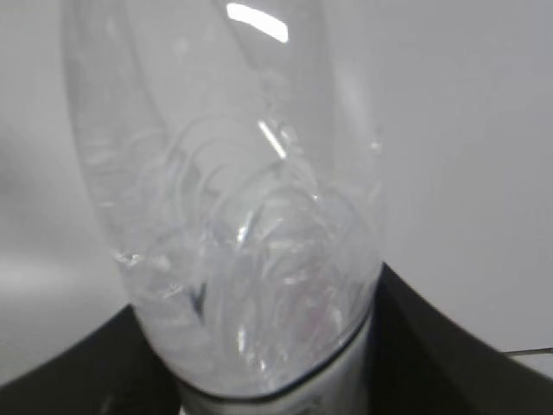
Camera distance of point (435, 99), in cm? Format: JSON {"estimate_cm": 32.8}
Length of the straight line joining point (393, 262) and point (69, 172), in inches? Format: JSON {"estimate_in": 9.2}
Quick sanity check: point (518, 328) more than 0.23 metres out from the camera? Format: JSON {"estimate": true}
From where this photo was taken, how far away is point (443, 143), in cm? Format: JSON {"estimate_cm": 32.2}
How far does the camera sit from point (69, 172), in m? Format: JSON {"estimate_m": 0.245}
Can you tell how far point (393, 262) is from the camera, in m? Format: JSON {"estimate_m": 0.327}
